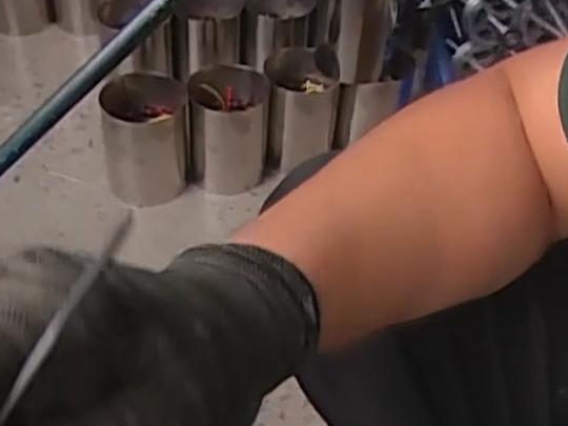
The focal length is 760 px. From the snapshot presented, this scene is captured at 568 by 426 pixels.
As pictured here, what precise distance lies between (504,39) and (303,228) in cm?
77.0

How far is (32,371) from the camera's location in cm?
19.4

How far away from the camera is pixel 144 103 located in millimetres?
1172

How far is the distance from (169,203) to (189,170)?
58 millimetres

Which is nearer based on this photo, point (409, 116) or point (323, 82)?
point (409, 116)

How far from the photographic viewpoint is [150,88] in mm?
1145

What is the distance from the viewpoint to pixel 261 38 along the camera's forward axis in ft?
4.61

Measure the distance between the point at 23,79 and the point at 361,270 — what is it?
1106 millimetres

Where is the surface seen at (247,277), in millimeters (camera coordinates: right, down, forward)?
(-13, 24, 284)

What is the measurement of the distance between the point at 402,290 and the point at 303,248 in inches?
2.29

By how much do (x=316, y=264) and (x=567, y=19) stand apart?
0.87 metres

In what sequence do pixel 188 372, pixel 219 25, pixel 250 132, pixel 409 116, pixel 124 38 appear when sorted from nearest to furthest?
pixel 188 372 < pixel 124 38 < pixel 409 116 < pixel 250 132 < pixel 219 25

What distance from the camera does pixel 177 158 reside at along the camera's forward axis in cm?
111.6

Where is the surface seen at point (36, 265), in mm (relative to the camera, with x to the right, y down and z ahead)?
(-71, 15, 218)

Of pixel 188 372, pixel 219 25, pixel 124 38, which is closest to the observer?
pixel 188 372

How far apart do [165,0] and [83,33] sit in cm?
121.4

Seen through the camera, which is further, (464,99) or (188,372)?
(464,99)

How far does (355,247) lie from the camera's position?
0.37 metres

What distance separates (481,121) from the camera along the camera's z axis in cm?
39.9

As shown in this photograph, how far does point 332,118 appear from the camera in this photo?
117.1 centimetres

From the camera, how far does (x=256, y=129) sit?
113.7cm

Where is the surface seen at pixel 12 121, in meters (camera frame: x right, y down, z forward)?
(-0.451, -0.152, 1.268)

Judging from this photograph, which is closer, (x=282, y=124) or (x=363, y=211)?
(x=363, y=211)
